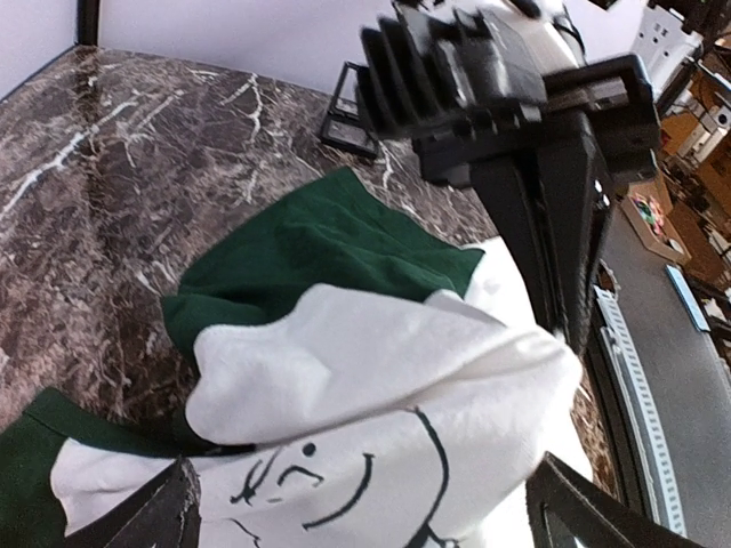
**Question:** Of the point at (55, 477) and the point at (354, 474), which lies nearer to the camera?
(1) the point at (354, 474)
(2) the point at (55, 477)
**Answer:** (1)

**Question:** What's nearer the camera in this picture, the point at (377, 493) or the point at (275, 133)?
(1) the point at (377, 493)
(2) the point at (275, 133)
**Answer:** (1)

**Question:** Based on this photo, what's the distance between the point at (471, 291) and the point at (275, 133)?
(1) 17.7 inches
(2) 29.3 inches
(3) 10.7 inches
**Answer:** (3)

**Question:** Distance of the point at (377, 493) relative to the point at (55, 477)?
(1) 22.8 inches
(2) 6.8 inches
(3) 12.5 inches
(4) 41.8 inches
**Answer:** (2)

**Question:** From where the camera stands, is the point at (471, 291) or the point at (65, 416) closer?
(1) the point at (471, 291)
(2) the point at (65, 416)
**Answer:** (2)

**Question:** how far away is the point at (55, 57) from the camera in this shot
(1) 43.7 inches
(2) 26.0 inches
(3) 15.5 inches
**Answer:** (3)

